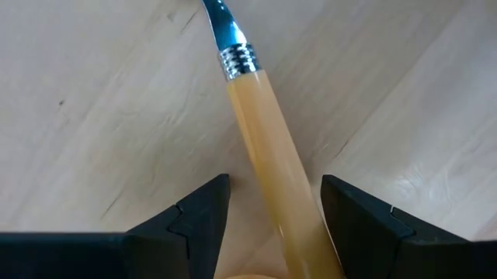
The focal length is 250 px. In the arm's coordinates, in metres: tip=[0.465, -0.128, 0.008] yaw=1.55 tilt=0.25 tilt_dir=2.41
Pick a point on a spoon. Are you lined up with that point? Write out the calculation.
Spoon: at (267, 162)
Going straight down, the gripper lands at: (273, 185)
Error right in the image ≈ -0.007 m
Error up in the image ≈ 0.015 m
Image right, in the arm's axes = (cos(yaw), sin(yaw)) = (cos(1.55), sin(1.55)) = (0.021, 1.000)
Image up, in the arm's axes = (-sin(yaw), cos(yaw)) = (-1.000, 0.021)
Move = error right * image right + error up * image up = -0.007 * (0.021, 1.000) + 0.015 * (-1.000, 0.021) = (-0.015, -0.007) m
New position = tip + move = (0.465, -0.128) + (-0.015, -0.007) = (0.450, -0.135) m
Distance to move = sqrt((-0.015)^2 + (-0.007)^2) = 0.017 m
Lined up (within 0.02 m)? 0.017 < 0.02, so yes
